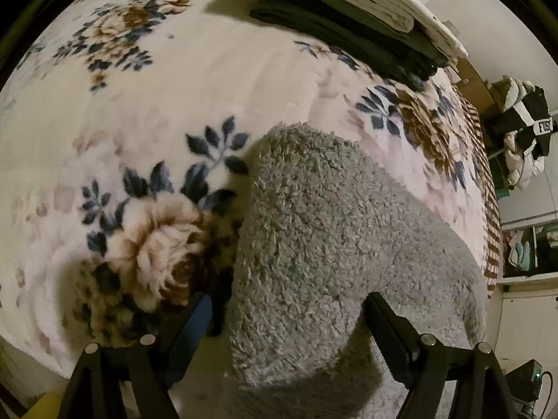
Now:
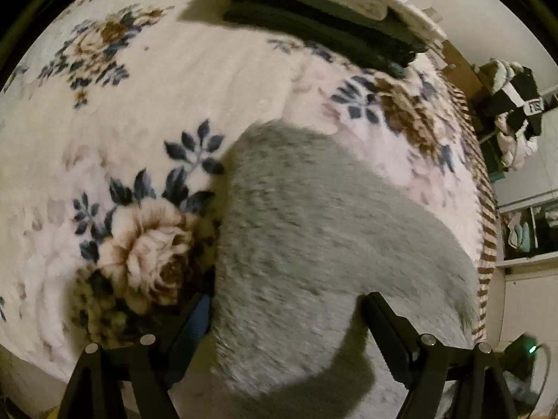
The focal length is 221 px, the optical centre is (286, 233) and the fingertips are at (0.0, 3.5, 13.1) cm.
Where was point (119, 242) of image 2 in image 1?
[129, 235]
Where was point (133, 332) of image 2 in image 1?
[139, 330]
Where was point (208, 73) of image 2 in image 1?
[236, 69]
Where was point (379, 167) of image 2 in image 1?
[398, 179]
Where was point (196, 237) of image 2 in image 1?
[213, 237]
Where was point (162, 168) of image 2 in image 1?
[182, 162]
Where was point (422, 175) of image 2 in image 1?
[437, 190]
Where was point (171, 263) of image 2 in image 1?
[184, 262]
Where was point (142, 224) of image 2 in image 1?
[156, 218]
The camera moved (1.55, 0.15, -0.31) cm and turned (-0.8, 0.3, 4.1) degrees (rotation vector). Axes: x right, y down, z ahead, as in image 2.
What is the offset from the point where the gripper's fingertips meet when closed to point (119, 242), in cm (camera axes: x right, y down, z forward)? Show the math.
Same point in image 1: (129, 235)
Lens distortion: too large to triangulate
Estimated depth: about 14.3 cm
Right of the camera: about -13.8 cm
Down from the camera: about 0.7 cm
From the fingertips = (right, down, depth) - fingertips = (-13.8, 0.7, 14.3) - (0.0, 3.5, 13.1) = (-13.8, -2.8, 1.2) cm
Would the fingertips close on that exact spot? no
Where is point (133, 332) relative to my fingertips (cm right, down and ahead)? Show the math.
Same point in image 1: (139, 330)
Lens distortion: too large to triangulate
Estimated depth: about 13.9 cm
Right of the camera: about -12.9 cm
Down from the camera: about 8.4 cm
From the fingertips = (right, down, depth) - fingertips = (-12.9, 8.4, 13.9) - (0.0, 3.5, 13.1) = (-12.9, 4.9, 0.8) cm
Would the fingertips close on that exact spot? no
